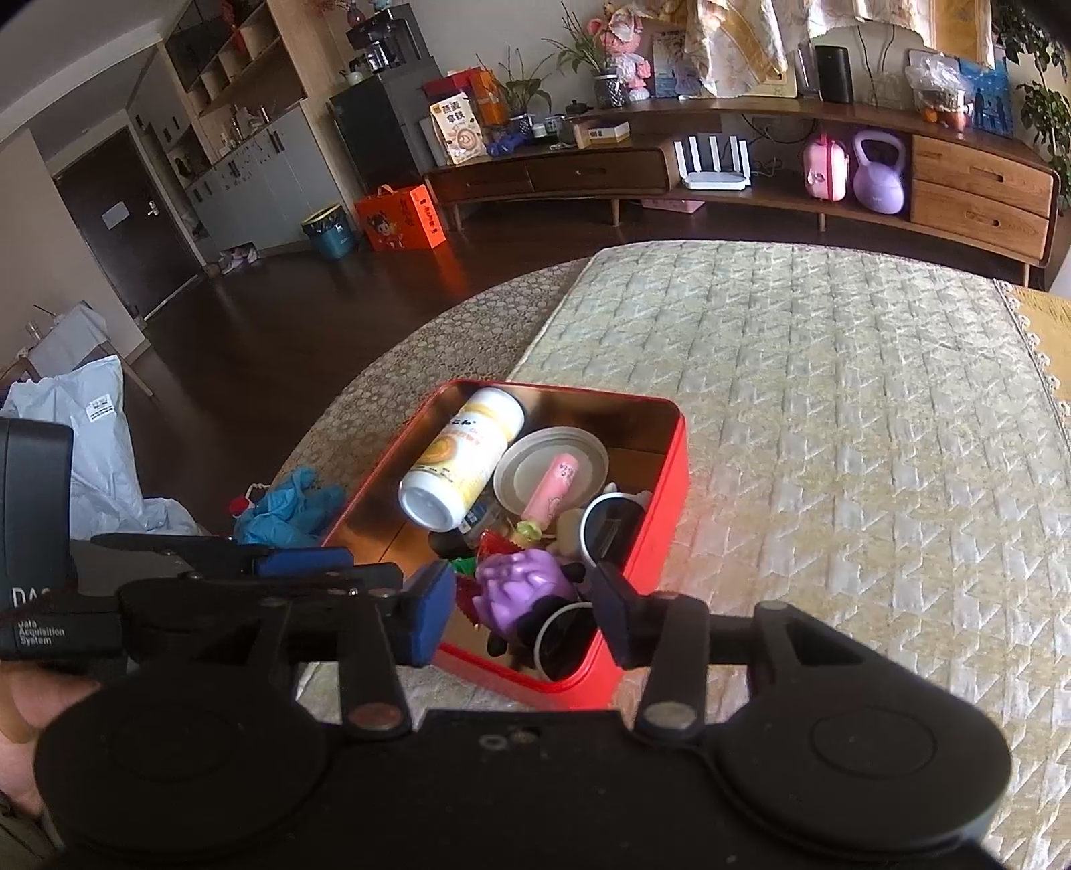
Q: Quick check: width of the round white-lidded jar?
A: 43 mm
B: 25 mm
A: A
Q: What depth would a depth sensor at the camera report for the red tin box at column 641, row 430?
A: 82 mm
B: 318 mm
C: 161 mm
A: B
